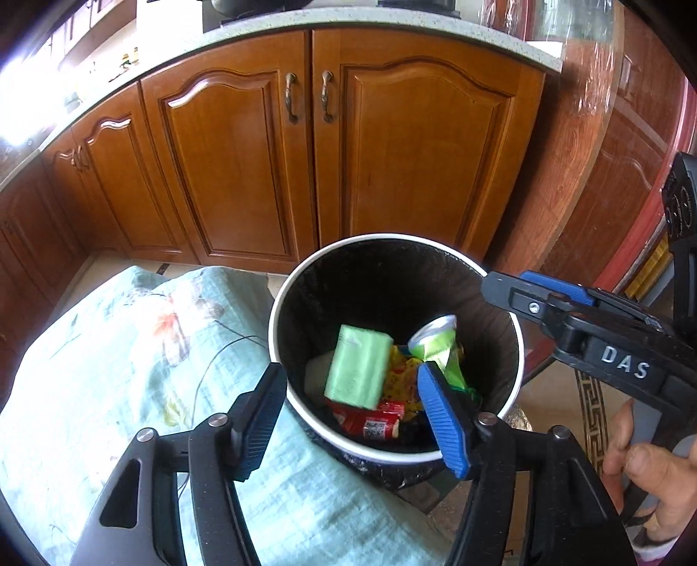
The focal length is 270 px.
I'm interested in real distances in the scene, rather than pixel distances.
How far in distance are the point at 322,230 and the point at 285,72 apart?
41.5cm

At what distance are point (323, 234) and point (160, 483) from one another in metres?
0.705

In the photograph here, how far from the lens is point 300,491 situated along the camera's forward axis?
0.138 metres

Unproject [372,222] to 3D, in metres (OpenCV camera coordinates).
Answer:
(0.055, -0.193, 0.685)

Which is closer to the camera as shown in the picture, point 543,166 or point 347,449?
point 347,449

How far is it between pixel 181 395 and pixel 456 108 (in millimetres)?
635

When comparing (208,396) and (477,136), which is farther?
(477,136)

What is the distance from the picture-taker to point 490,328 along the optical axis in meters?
0.241

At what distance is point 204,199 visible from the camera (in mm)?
633

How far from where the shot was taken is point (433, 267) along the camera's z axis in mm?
282

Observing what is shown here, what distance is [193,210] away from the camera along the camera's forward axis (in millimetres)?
659

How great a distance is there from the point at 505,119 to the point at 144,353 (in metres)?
0.711

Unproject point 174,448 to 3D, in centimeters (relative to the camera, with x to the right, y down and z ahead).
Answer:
(-5.4, 4.6, 6.2)

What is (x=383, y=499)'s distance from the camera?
14.6cm

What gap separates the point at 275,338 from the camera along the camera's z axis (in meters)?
0.195

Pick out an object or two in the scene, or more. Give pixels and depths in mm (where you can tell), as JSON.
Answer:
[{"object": "pale green floral cloth", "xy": [130, 348], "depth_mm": 209}, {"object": "speckled counter", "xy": [392, 21]}, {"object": "crushed green can", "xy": [438, 343]}, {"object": "pale green roll", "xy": [359, 368]}]

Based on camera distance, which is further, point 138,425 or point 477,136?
point 477,136

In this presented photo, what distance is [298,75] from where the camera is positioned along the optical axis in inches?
15.46
